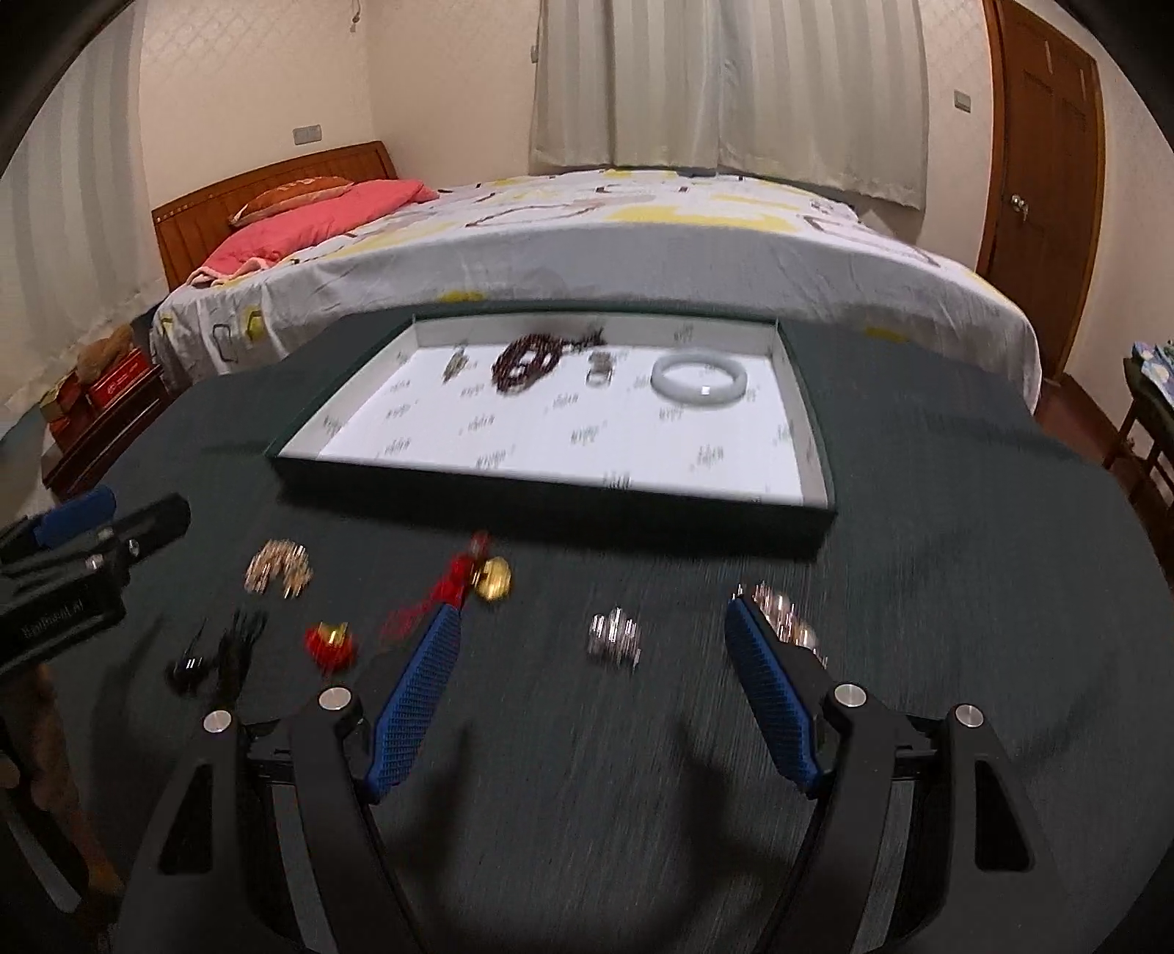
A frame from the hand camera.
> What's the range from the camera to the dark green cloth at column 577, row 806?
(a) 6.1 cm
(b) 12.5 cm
b
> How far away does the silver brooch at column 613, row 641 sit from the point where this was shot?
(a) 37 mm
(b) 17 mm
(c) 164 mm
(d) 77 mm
c
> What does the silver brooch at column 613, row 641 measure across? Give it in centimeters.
2.0 cm
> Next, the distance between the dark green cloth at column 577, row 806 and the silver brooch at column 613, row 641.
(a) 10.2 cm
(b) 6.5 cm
b
